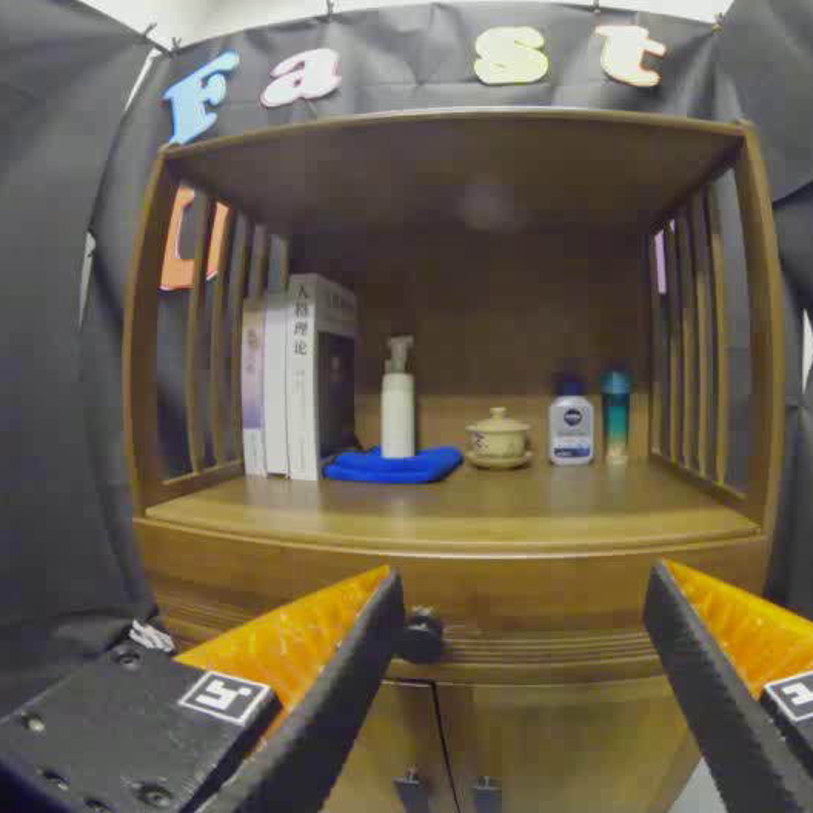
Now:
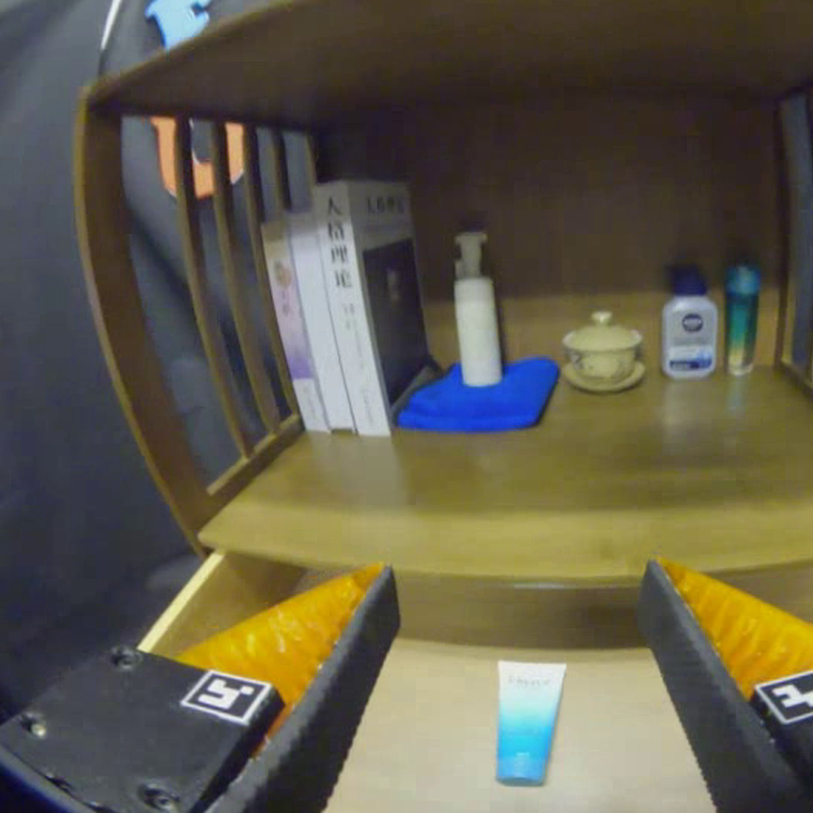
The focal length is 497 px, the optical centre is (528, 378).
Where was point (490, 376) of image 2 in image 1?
[405, 452]
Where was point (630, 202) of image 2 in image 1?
[526, 320]
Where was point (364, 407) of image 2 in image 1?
[299, 456]
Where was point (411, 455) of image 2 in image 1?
[333, 499]
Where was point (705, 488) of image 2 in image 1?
[566, 514]
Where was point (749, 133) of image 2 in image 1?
[625, 264]
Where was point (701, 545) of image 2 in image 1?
[555, 539]
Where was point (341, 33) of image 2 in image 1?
[337, 162]
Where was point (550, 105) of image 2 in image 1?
[473, 241]
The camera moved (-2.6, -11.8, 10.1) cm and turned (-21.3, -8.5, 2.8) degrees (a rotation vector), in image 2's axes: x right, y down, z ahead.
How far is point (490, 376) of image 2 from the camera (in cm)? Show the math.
In image 1: (405, 452)
Lens distortion: too large to triangulate
Depth by eye ≈ 53.8 cm
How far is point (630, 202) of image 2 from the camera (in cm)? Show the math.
In image 1: (526, 320)
Lens distortion: too large to triangulate
Depth by eye ≈ 49.2 cm
